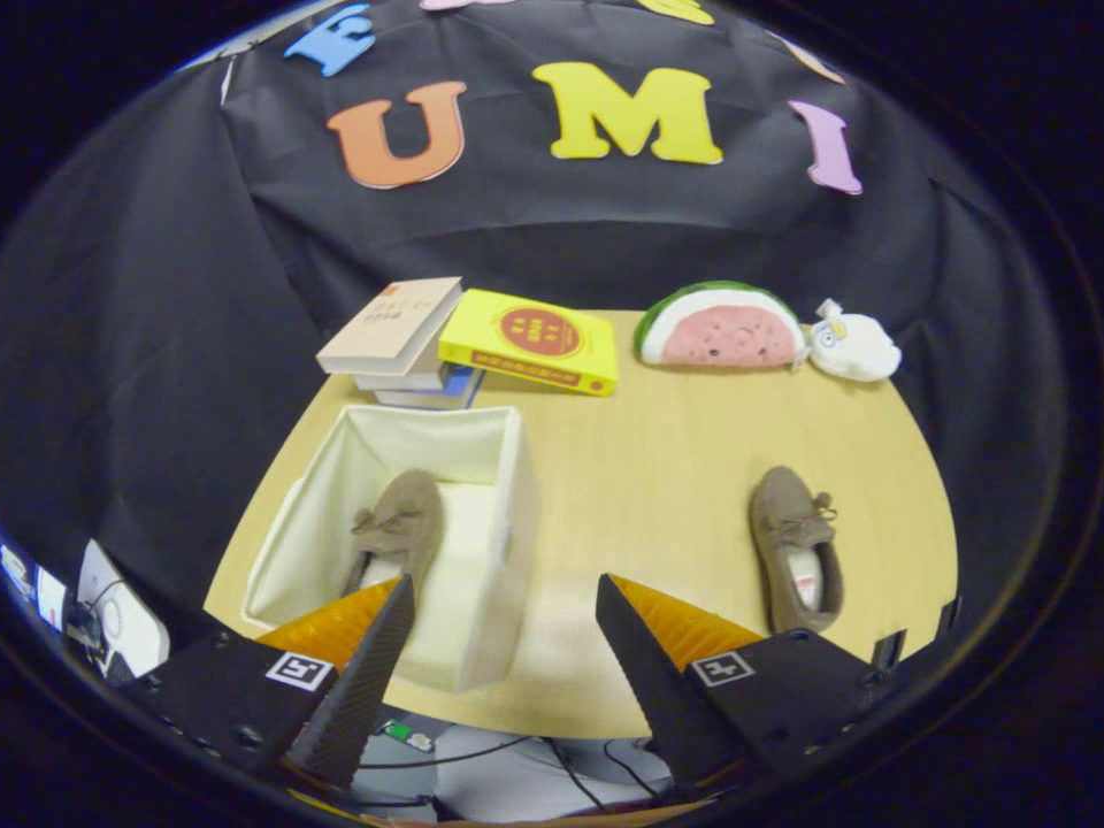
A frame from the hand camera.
- larger camera distance the yellow book at 522,337 or the cream fabric storage box at 466,446: The yellow book
- the cream fabric storage box at 466,446–the yellow book at 522,337 distance: 256 mm
- longest extent of the yellow book at 522,337: 267 mm
